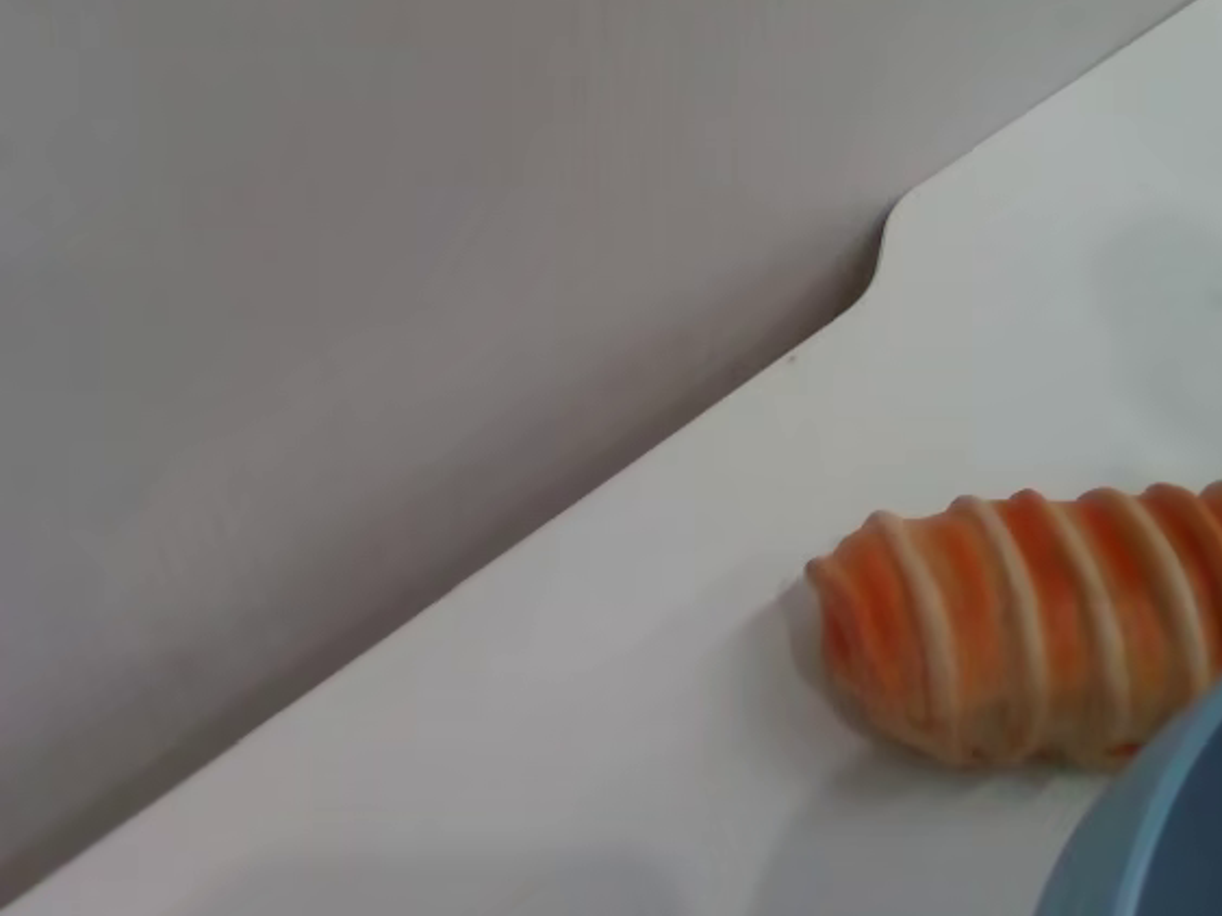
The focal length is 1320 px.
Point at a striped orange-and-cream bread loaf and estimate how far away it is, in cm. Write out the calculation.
Location: (1025, 626)
Edge pixels: (1095, 492), (1109, 761)
Size in the image = sqrt((1109 - 1095)^2 + (761 - 492)^2) = 269 px
Physical size: about 6.2 cm
Distance from the camera = focal length * physical size / size in the image = 1320 * 6.2 / 269 = 30.4 cm
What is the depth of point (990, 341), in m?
0.397
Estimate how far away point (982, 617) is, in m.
0.287
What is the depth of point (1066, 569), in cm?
29.4
